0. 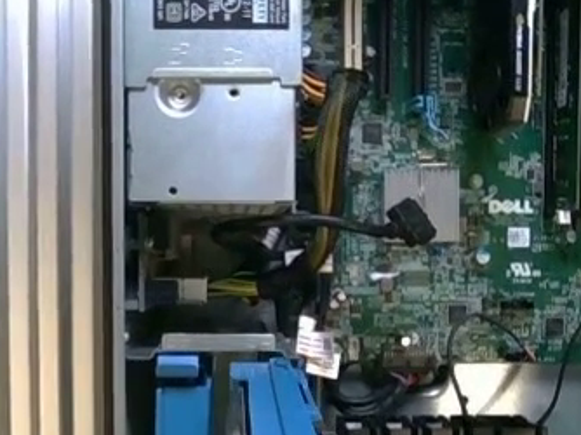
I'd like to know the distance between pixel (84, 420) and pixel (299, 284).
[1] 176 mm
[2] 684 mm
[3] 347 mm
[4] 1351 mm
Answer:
[1]
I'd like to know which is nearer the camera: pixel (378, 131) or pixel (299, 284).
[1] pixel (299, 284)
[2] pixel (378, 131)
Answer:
[1]
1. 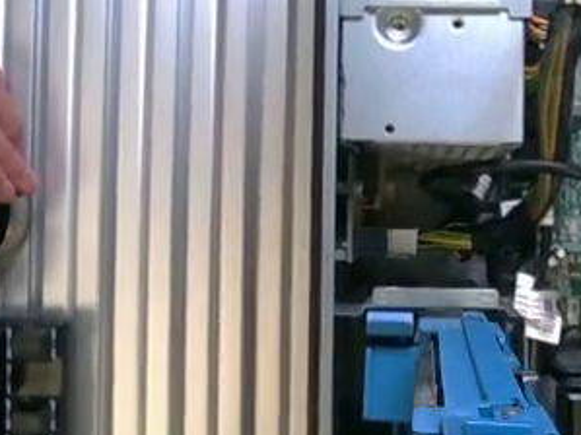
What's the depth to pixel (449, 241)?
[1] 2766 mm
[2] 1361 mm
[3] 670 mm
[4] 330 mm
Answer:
[4]
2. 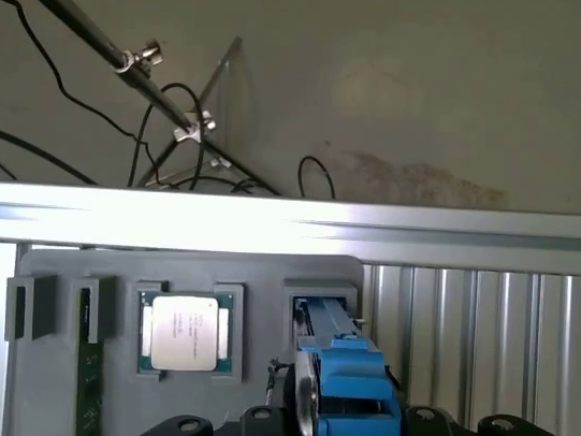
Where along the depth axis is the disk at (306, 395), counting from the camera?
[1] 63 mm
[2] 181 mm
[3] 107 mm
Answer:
[3]
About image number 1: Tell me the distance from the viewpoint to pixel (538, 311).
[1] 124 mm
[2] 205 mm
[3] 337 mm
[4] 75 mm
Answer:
[3]
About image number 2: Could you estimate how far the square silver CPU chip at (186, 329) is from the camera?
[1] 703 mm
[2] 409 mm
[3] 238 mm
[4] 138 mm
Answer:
[3]
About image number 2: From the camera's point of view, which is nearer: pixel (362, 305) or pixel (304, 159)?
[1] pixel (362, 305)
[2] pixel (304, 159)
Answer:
[1]
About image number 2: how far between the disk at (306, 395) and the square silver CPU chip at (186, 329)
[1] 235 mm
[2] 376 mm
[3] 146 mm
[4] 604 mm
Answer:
[3]
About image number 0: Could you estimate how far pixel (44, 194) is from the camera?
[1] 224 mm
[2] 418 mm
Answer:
[2]
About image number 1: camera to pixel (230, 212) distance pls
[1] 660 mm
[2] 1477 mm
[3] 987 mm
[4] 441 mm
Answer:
[4]
